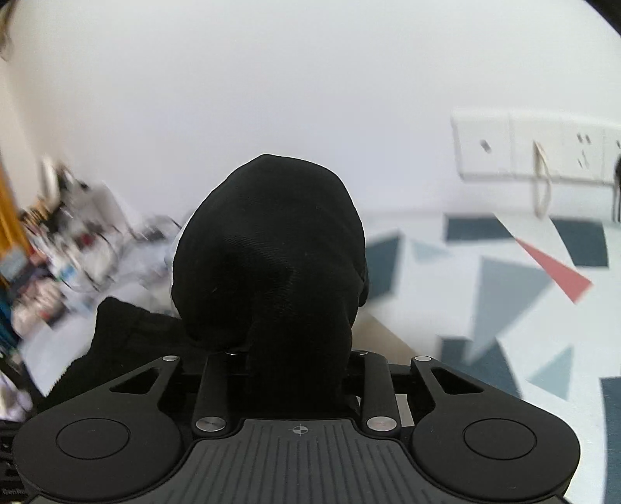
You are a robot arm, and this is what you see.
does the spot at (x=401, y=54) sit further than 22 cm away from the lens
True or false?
True.
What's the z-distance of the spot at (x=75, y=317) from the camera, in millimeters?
Roughly 477 mm.
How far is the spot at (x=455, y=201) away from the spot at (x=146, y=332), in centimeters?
44.3 cm or so.
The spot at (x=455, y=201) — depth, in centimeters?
I'd estimate 38.2 cm.
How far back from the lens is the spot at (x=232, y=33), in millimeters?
The camera is 345 mm from the spot at (x=232, y=33).
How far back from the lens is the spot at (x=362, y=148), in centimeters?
39.9 cm from the camera.
